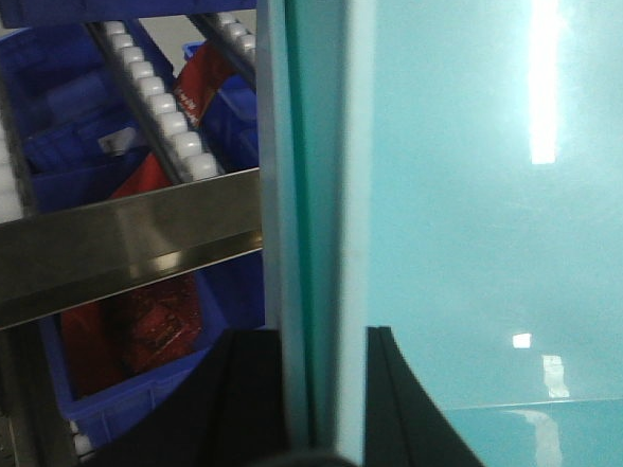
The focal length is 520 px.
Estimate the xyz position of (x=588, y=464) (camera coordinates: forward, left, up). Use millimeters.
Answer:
(200, -102, -85)

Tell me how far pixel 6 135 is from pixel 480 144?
0.429 metres

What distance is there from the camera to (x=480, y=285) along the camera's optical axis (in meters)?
0.181

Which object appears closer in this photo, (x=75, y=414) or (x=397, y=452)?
(x=397, y=452)

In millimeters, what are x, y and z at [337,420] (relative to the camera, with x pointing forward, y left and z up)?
(78, -4, -27)

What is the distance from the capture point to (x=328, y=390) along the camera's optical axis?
81mm

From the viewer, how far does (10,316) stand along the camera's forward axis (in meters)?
0.360

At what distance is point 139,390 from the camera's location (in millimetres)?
708

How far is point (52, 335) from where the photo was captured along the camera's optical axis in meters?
0.732

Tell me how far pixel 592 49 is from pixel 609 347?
11.1cm

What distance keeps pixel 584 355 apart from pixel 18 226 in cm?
32.9

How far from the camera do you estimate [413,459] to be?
71mm

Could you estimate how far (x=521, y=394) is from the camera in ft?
0.646

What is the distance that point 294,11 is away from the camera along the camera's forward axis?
0.346ft

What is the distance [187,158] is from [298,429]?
1.366ft

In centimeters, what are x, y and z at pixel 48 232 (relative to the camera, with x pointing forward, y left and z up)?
(35.1, 17.8, 0.1)

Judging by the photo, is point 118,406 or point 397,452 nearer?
point 397,452

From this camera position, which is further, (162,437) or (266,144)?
(266,144)

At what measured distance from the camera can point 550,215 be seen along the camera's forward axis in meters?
0.186

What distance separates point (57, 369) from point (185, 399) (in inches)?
28.42

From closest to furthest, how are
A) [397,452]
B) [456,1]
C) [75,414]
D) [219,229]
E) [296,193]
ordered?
[397,452] → [296,193] → [456,1] → [219,229] → [75,414]

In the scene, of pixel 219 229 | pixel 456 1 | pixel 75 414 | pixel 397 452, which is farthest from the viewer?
pixel 75 414
